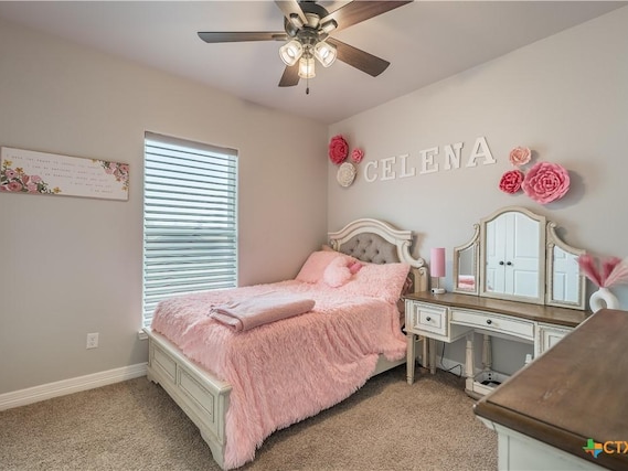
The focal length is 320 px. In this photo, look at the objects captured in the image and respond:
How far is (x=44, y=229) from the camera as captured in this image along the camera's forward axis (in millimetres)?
2317

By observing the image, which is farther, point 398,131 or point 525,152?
point 398,131

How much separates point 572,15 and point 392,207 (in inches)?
73.5

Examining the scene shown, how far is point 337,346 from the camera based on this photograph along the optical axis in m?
2.11

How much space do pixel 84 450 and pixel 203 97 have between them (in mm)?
2748

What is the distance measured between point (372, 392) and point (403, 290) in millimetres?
889

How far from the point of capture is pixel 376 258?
317 cm

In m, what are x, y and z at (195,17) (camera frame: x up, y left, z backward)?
(1.39, 0.75, -2.06)

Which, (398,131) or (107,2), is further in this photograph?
(398,131)

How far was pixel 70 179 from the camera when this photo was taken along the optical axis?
2.39 metres

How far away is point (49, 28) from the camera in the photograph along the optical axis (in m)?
2.26

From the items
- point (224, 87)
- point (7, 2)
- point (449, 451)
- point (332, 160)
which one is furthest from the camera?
point (332, 160)

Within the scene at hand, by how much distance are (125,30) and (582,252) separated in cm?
337

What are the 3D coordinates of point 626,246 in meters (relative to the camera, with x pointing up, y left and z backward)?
(-0.07, -1.92, -1.90)

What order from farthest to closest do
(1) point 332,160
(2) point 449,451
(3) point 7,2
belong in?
(1) point 332,160 → (3) point 7,2 → (2) point 449,451

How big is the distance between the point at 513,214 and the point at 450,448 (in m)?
1.61

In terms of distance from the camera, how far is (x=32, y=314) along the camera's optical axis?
7.52ft

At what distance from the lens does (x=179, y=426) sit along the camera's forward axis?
6.50 ft

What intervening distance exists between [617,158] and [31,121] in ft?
12.7

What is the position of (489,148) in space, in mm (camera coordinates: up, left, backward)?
(694, -1402, -2496)

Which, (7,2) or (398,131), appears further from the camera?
(398,131)

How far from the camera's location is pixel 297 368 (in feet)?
6.22

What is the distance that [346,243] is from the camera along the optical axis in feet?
11.7
